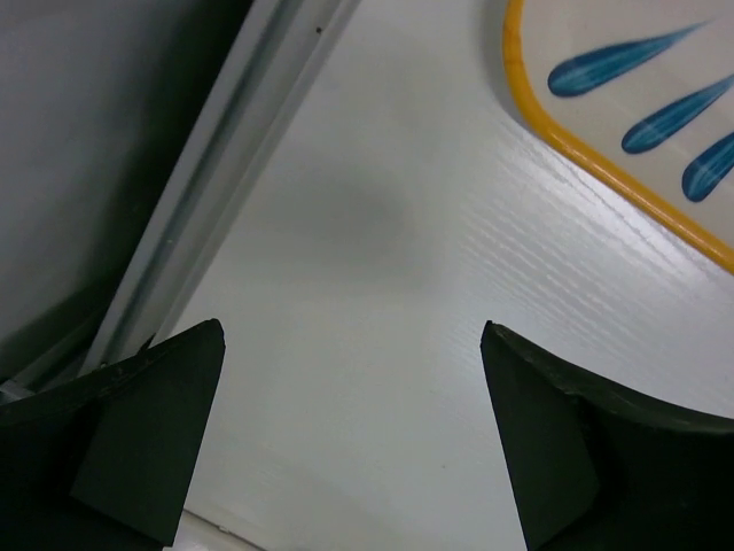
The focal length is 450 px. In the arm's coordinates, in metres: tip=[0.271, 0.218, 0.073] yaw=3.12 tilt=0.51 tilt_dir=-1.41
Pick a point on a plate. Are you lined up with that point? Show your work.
Plate: at (623, 83)
Going straight down, the gripper lands at: (370, 265)
Offset right in the image ≈ 0.096 m
Offset up in the image ≈ 0.077 m
Image right, in the arm's axes = (cos(yaw), sin(yaw)) = (cos(3.12), sin(3.12)) = (-1.000, 0.022)
Image up, in the arm's axes = (-sin(yaw), cos(yaw)) = (-0.022, -1.000)
Move = offset right × image right + offset up × image up = 0.096 × (-1.000, 0.022) + 0.077 × (-0.022, -1.000) = (-0.098, -0.075) m
New position = tip + move = (0.271, 0.218) + (-0.098, -0.075) = (0.173, 0.143) m
Length of the move = √((-0.098)² + (-0.075)²) = 0.123 m
Lined up (within 0.02 m)? 0.123 ≥ 0.02, so no
